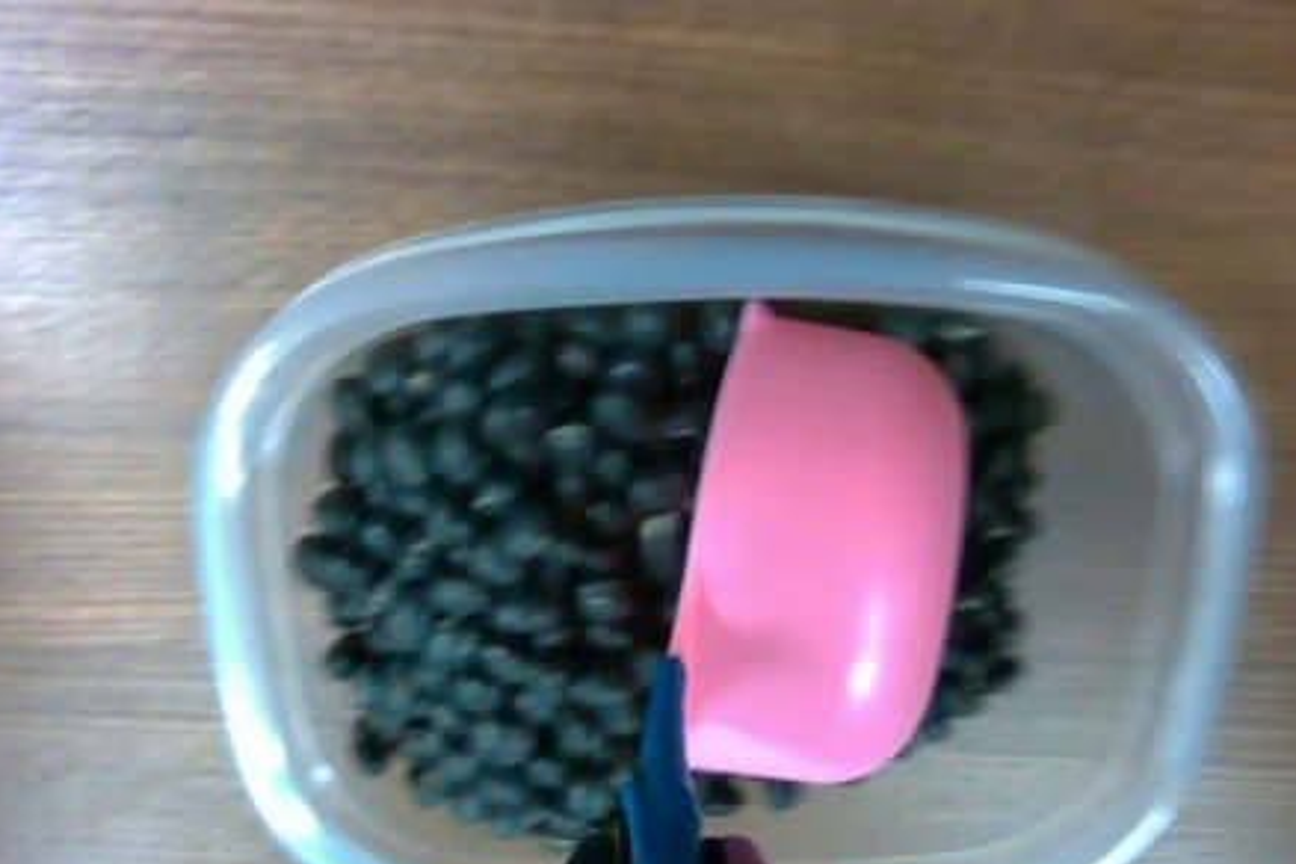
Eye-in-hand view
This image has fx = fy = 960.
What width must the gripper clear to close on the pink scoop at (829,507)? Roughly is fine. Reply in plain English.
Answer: It's about 40 millimeters across.
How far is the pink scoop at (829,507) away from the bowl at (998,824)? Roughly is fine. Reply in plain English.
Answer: Best guess: 151 millimeters.
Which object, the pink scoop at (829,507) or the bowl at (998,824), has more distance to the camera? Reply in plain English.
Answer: Looks like the bowl.
